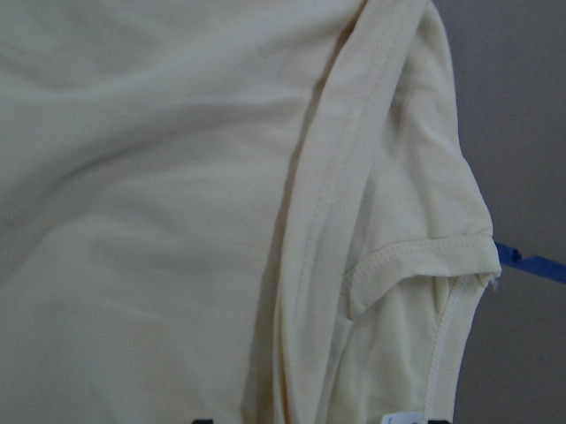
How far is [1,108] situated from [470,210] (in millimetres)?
211

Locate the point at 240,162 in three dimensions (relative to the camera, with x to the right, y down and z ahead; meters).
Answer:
(-0.020, -0.021, 0.183)

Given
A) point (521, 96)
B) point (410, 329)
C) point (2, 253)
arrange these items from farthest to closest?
point (521, 96) → point (410, 329) → point (2, 253)

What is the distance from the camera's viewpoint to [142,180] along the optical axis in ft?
0.561

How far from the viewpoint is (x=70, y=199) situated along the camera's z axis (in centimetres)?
16.3

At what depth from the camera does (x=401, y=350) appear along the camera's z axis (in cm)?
18.9

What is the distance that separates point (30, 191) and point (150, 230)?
0.158ft

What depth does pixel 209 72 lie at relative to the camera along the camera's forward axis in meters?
0.182

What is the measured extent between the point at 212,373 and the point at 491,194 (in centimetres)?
16.3

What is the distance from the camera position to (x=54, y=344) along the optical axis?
0.154m

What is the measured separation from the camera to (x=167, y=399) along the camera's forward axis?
16.0cm

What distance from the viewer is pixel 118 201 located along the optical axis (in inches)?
6.60

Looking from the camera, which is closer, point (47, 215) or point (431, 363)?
point (47, 215)

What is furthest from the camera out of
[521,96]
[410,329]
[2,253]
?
[521,96]

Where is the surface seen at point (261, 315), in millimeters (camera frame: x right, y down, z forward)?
(-10, 45, 176)

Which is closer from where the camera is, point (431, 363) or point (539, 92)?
point (431, 363)

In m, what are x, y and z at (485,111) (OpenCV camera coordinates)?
(0.107, -0.053, 0.216)

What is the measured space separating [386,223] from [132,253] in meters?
0.114

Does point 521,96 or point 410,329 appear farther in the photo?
point 521,96

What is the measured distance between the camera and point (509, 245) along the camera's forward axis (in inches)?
8.37

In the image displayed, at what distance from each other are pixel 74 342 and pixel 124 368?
0.021m

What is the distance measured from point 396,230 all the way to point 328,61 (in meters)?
0.088

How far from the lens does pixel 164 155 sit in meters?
0.174
